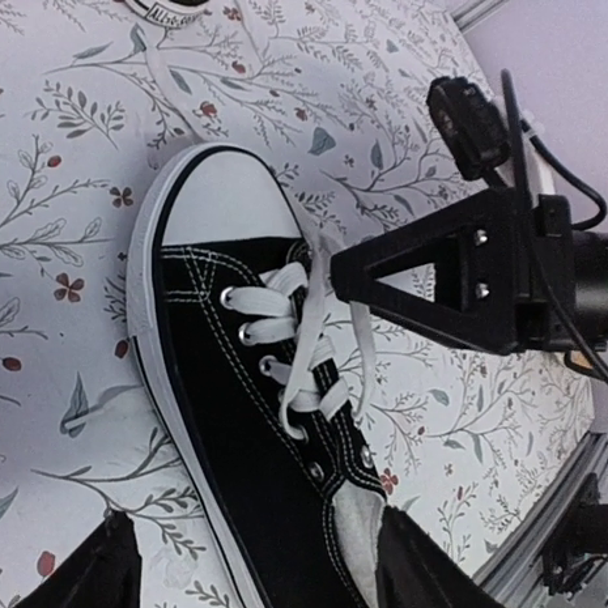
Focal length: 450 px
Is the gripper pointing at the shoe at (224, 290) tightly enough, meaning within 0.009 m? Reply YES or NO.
NO
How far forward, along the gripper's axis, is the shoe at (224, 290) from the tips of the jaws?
0.103 m
